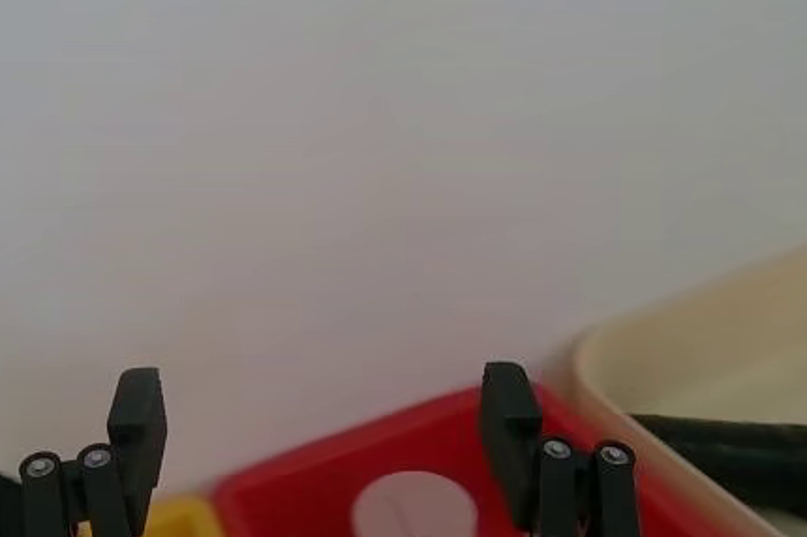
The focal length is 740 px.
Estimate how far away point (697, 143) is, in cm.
40.4
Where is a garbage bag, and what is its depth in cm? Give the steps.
Position in the image: (774, 470)
Endpoints: (766, 507), (771, 425)
Size in pixels = sqrt((771 - 766)^2 + (507 - 425)^2) = 82 px
Real size ≈ 4.4 cm
Distance from the camera = focal length * real size / size in pixels = 740 * 4.4 / 82 = 39.7 cm
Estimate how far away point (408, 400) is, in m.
0.376
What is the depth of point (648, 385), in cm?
44.3
